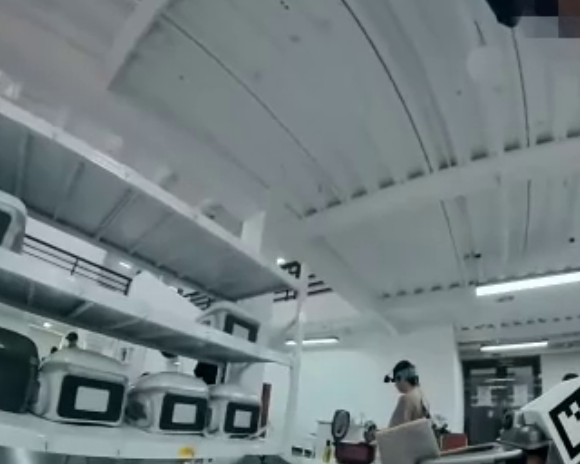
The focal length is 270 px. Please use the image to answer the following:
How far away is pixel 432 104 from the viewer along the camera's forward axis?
5.436 ft

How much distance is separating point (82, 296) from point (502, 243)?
3.340 metres

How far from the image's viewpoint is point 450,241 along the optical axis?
266.2 cm

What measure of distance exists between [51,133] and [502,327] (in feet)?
19.361

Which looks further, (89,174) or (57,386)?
(89,174)

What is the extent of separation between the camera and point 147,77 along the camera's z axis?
5.296 ft

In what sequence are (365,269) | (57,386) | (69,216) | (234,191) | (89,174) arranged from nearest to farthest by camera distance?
(57,386), (89,174), (69,216), (234,191), (365,269)

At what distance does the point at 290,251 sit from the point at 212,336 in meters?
1.633

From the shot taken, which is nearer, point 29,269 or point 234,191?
point 29,269

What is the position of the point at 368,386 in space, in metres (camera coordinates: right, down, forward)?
(1.435, 2.564, 4.093)

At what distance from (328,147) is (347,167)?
0.757 ft

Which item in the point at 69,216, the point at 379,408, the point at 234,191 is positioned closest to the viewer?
the point at 69,216

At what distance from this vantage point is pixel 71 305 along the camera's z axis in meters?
0.812

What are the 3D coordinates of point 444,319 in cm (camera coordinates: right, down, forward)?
(266.2, 133.2, 419.0)

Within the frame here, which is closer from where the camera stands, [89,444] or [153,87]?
[89,444]

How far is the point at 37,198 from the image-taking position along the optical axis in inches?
37.94

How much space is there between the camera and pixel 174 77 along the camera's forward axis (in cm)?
163.9

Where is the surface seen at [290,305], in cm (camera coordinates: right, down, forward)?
(2.9, 131.9, 484.6)

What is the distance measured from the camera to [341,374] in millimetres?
4423

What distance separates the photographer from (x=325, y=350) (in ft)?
15.921

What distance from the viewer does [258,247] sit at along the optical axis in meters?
2.084

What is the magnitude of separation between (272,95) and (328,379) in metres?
4.518

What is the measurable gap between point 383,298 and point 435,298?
2.450 ft
